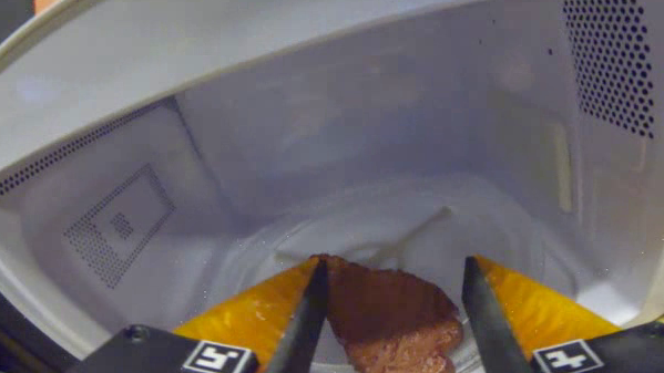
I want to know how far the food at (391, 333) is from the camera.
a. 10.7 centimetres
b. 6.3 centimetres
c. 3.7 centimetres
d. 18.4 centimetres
d
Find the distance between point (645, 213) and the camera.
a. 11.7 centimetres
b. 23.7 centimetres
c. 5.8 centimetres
a
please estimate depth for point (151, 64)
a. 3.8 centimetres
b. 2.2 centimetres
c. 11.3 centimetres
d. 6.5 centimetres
d
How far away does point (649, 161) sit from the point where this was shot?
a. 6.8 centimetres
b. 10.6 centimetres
b
